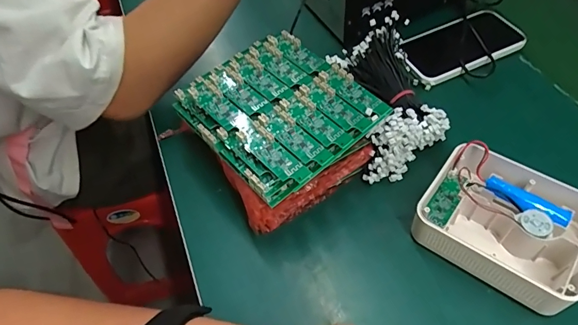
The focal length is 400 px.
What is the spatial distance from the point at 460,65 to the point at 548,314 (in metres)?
0.280

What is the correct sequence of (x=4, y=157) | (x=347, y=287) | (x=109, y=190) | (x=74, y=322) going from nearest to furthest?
(x=74, y=322), (x=347, y=287), (x=4, y=157), (x=109, y=190)

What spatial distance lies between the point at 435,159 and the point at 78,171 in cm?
49.8

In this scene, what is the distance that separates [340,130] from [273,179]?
71mm

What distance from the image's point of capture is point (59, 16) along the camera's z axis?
38.3 centimetres

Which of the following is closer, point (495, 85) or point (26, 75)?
point (26, 75)

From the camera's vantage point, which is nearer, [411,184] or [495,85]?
[411,184]

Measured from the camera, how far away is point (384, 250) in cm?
35.4

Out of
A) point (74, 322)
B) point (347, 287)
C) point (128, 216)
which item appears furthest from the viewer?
point (128, 216)

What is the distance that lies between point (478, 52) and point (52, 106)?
0.469 meters

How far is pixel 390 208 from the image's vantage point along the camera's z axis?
379 millimetres

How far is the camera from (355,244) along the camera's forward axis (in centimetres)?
35.9

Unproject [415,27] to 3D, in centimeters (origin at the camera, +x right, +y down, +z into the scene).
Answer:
(17.4, -18.7, 55.2)

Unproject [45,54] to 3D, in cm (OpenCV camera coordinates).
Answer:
(-22.6, -10.0, 37.0)

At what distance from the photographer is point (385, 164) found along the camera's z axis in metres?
0.377

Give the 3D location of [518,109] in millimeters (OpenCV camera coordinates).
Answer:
(252, -59, 440)

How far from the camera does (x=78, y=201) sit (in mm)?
677

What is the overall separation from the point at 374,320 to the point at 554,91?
33.5 centimetres

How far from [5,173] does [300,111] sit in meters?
0.493

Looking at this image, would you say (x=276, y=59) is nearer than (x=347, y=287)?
No

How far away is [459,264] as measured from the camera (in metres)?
0.328

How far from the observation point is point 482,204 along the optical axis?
33.1cm

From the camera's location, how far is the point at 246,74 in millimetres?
374
